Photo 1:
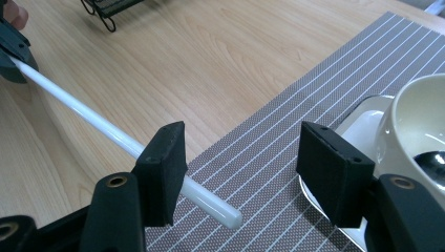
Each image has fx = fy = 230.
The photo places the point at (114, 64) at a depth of 298 millimeters.
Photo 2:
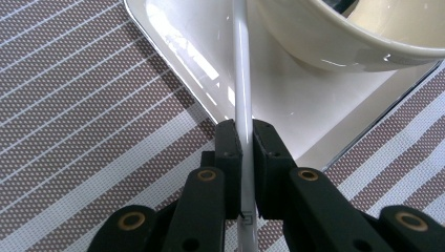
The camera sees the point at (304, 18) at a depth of 83 millimeters.
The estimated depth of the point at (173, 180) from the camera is 125 millimeters.
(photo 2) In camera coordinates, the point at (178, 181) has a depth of 125 millimeters.
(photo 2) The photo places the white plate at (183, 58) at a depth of 132 millimeters.
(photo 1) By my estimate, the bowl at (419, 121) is 208 millimeters from the camera.
